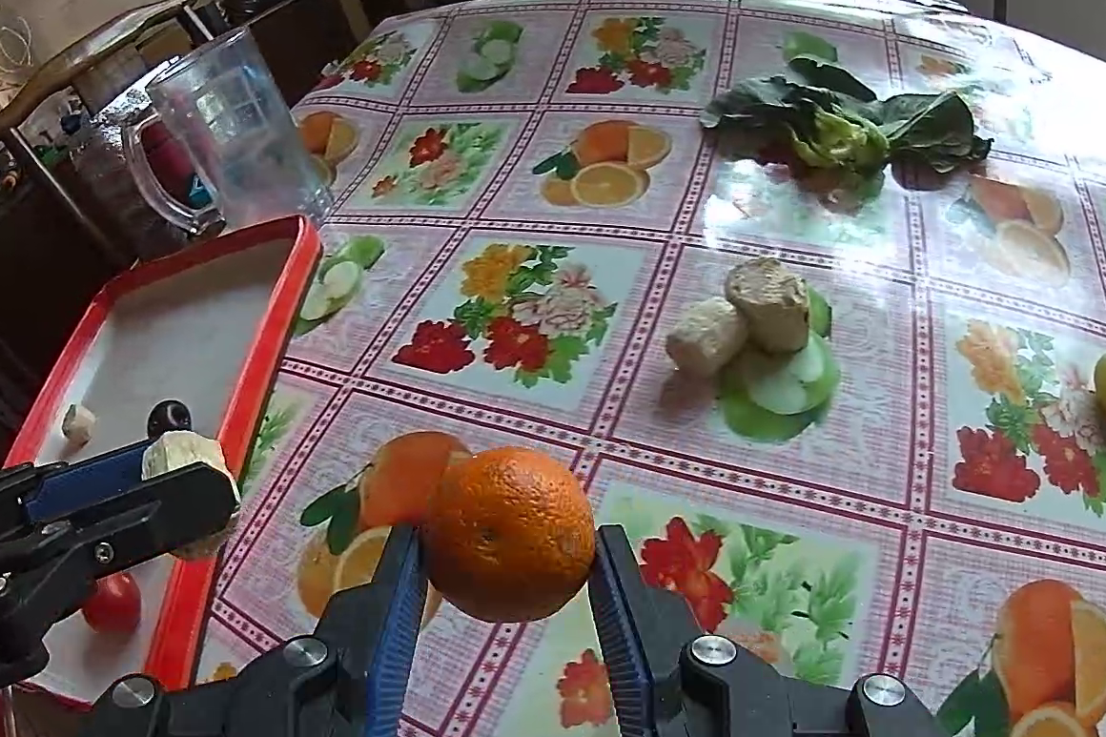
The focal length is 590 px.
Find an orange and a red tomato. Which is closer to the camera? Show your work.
Orange: at (512, 522), depth ≈ 10.4 cm
Red tomato: at (114, 608), depth ≈ 19.8 cm
Compare the depths: 10.4 < 19.8
Closer to the camera: orange
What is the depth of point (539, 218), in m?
0.316
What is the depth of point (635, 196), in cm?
30.5
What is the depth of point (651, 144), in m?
0.328
